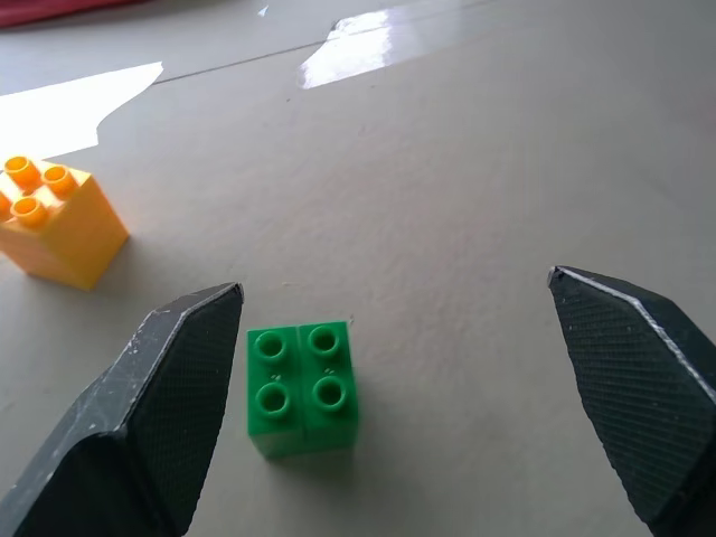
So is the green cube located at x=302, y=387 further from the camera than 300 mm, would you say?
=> no
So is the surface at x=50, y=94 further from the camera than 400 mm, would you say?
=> no
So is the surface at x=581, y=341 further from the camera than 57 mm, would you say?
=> yes
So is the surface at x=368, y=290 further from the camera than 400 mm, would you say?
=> no
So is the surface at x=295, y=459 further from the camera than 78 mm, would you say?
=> yes
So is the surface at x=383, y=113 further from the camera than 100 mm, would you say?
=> yes
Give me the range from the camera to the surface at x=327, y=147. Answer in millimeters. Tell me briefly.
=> The surface at x=327, y=147 sits about 233 mm away.
